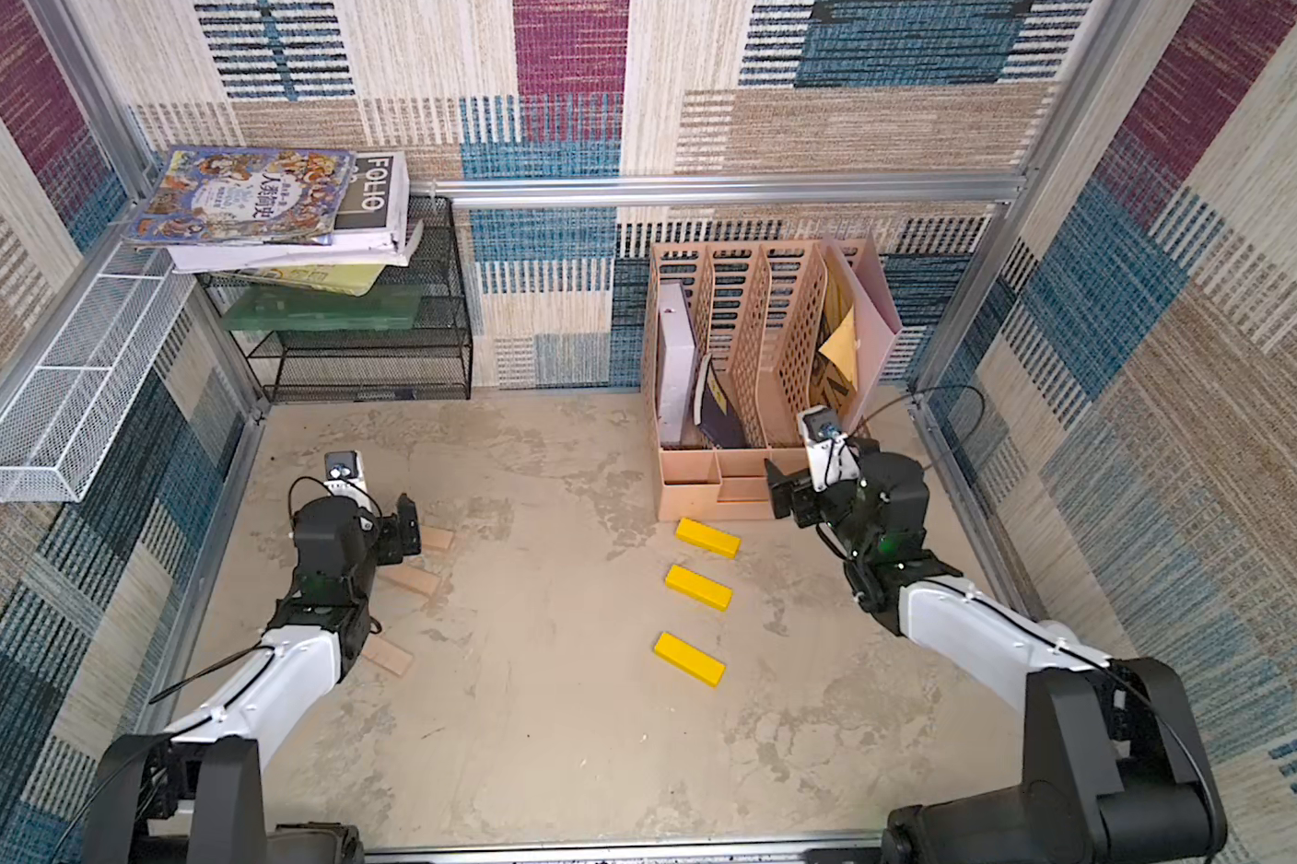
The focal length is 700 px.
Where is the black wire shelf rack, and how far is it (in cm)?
(432, 359), 121.2 cm
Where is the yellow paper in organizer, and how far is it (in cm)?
(840, 346), 92.3 cm
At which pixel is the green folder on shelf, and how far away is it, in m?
(380, 309), 1.020 m
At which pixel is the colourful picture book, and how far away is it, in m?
(196, 196), 0.830 m
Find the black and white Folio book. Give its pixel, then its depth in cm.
(373, 227), 81.4 cm
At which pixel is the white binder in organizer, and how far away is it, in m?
(677, 338), 1.007 m
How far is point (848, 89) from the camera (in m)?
0.87
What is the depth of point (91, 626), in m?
0.84
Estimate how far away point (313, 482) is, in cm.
72.1
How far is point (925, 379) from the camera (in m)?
1.24
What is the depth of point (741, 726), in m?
0.87
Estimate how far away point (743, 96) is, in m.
0.88
